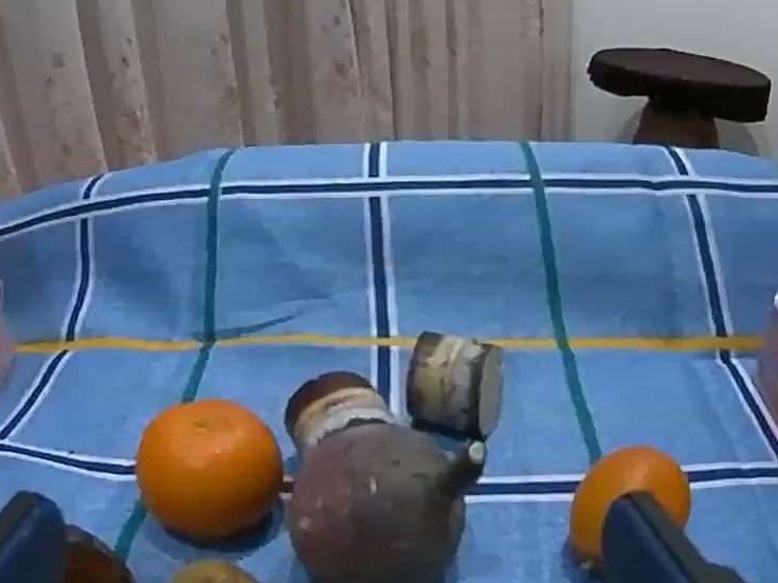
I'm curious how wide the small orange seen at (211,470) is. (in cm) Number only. 4.5
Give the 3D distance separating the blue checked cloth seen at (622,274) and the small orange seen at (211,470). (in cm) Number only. 19.9
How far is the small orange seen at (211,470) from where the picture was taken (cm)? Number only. 18.5
